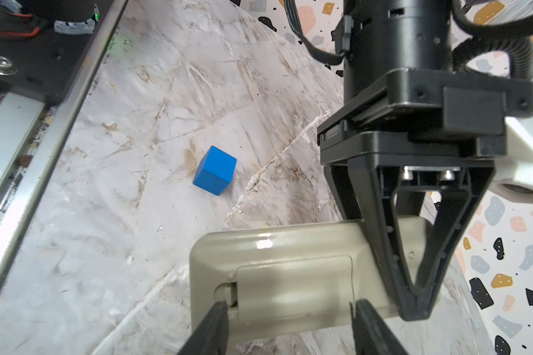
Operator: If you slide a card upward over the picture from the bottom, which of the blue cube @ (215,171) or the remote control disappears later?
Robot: The blue cube.
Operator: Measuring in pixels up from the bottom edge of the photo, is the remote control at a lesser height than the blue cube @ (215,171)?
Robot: Yes.
